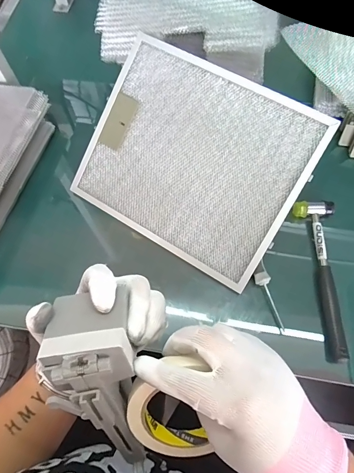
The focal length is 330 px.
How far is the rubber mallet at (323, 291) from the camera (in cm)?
49.3
